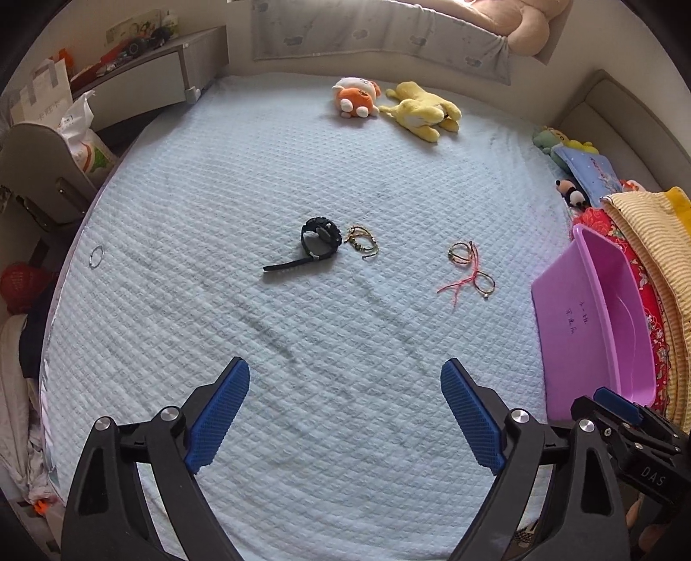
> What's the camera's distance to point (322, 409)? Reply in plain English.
Looking through the camera, point (322, 409) is about 33.0 centimeters away.
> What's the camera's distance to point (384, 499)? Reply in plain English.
Looking through the camera, point (384, 499) is about 27.8 centimeters away.
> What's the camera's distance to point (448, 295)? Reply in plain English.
Looking through the camera, point (448, 295) is about 43.5 centimeters away.
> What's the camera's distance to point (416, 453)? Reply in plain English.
Looking through the camera, point (416, 453) is about 31.5 centimeters away.
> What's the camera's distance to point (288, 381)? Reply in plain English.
Looking through the camera, point (288, 381) is about 34.3 centimeters away.
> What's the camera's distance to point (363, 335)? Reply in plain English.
Looking through the camera, point (363, 335) is about 38.4 centimeters away.
